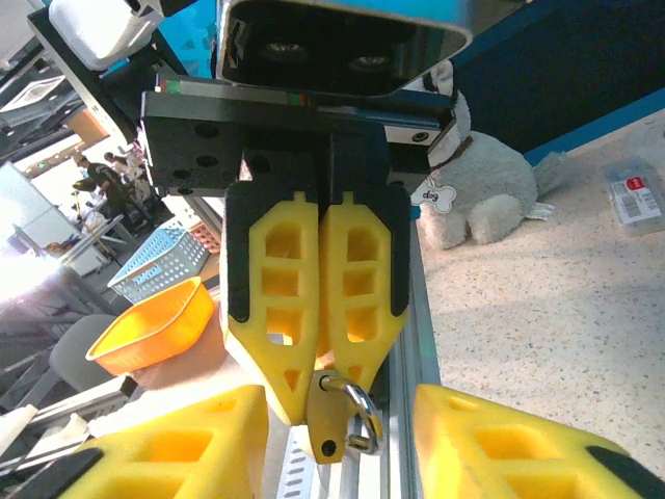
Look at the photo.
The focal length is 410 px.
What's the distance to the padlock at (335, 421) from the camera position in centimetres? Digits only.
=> 11.2
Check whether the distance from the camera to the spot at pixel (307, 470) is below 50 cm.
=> Yes
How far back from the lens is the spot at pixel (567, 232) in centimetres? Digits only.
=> 45.0
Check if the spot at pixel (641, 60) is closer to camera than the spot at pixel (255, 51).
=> No
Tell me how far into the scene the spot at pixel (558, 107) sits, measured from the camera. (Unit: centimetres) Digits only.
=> 62.1
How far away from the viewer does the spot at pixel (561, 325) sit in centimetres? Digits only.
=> 36.3
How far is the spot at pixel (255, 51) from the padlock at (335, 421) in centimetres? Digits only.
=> 9.3
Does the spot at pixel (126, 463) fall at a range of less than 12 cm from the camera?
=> Yes
